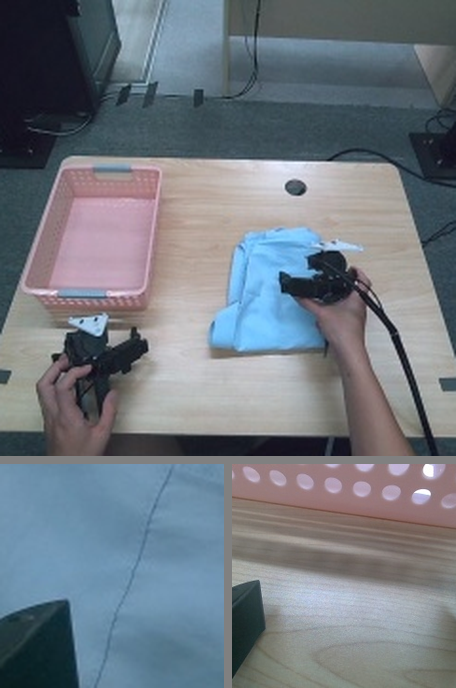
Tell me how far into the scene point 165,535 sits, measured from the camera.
Approximately 12.5 cm.

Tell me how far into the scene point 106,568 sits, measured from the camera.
Approximately 13.1 cm.

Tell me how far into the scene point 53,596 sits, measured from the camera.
Approximately 13.4 cm.

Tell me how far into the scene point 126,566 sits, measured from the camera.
Approximately 12.9 cm.

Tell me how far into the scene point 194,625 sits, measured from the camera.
Approximately 11.2 cm.

